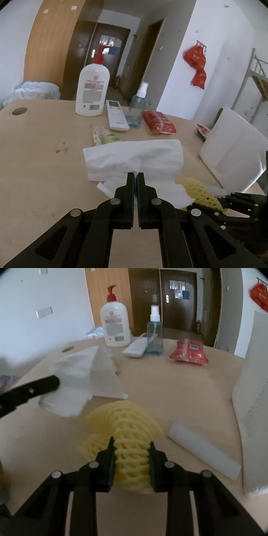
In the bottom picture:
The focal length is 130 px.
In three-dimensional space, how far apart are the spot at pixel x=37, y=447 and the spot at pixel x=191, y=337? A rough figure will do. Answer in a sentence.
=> It comes to 342 centimetres.
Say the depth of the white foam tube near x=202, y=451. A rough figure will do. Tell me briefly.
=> 12 centimetres or so.
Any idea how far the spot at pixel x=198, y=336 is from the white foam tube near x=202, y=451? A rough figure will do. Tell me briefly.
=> ~363 centimetres
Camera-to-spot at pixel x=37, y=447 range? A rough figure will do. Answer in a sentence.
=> It's roughly 14 centimetres from the lens.
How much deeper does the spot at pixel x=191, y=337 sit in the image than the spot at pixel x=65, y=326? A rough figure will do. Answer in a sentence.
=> That's about 161 centimetres.
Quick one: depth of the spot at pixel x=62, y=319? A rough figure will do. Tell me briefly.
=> Close to 97 centimetres.
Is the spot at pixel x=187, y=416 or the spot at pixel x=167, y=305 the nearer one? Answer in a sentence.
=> The spot at pixel x=187, y=416 is nearer.
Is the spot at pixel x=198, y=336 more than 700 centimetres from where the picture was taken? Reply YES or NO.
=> NO
